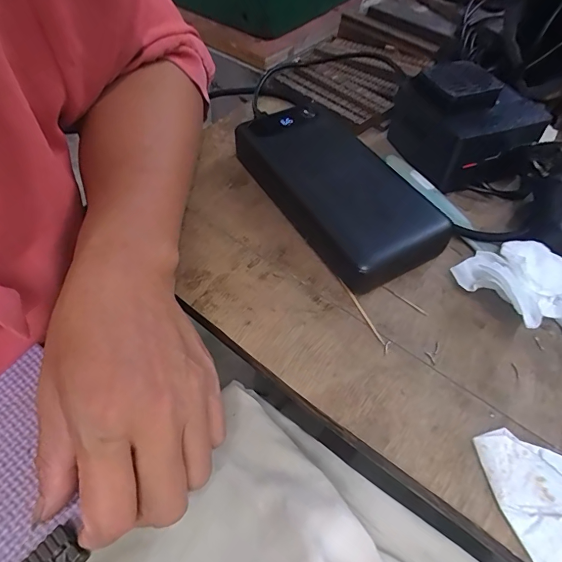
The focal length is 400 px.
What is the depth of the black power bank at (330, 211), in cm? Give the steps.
Edges: (262, 115), (416, 268)
Actual size ≈ 14.4 cm
Size in the image = √((416 − 262)² + (268 − 115)²) = 217 px
Distance from the camera = focal length × actual size ÷ size in the image = 400 × 14.4 ÷ 217 = 26.5 cm
